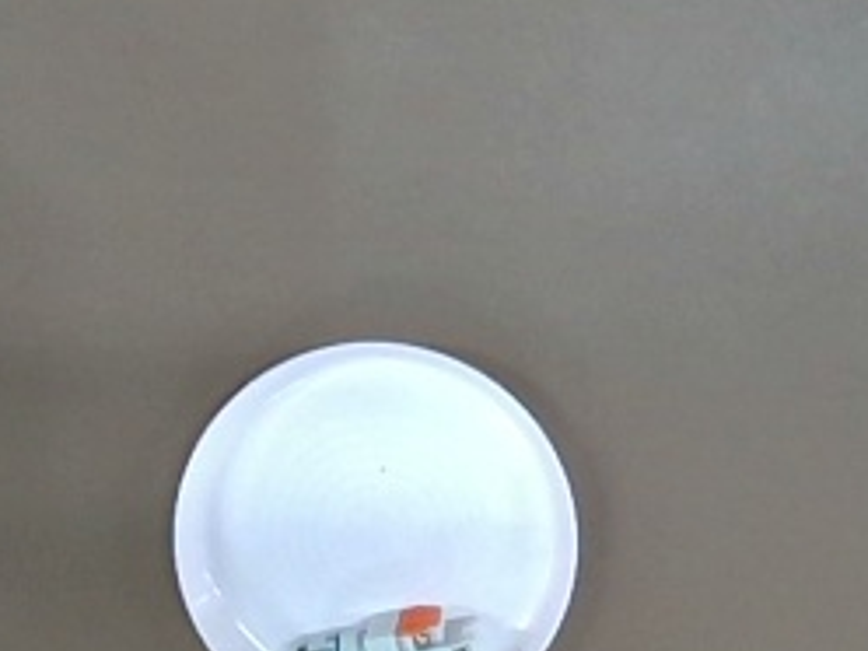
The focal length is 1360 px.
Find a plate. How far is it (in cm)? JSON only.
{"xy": [376, 481], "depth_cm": 62.5}
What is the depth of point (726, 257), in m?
0.615
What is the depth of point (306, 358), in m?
0.613
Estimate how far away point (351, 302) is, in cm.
62.5
